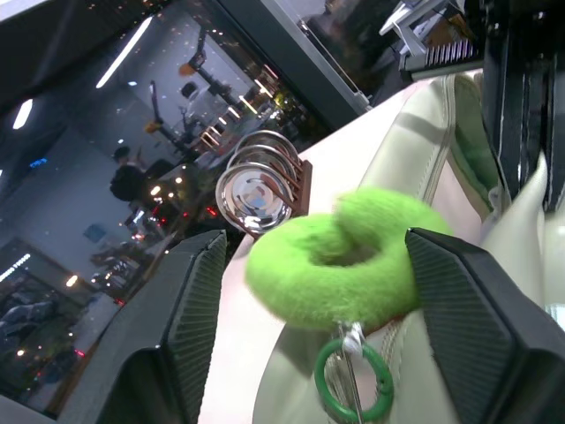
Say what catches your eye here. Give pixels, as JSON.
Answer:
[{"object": "small green ring", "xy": [352, 382]}]

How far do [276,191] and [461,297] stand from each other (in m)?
0.535

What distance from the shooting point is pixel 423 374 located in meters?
0.092

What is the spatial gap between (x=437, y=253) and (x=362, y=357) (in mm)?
42

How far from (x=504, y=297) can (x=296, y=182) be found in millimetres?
597

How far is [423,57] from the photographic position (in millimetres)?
166

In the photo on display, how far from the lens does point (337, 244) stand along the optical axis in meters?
0.113

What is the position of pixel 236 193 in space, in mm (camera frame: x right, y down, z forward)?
(-83, -38, 633)

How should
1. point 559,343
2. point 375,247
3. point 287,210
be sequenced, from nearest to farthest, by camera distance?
point 559,343
point 375,247
point 287,210

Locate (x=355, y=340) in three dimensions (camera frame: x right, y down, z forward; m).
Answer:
(0.021, 0.036, 0.099)

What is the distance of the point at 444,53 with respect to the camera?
16.0 centimetres

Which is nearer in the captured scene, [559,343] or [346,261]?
[559,343]

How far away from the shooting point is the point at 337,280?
10.0 cm

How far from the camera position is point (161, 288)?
6.9cm

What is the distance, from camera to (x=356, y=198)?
114mm

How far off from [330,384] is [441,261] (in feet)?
0.166

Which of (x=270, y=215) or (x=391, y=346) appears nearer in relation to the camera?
(x=391, y=346)

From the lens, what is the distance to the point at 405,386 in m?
0.096
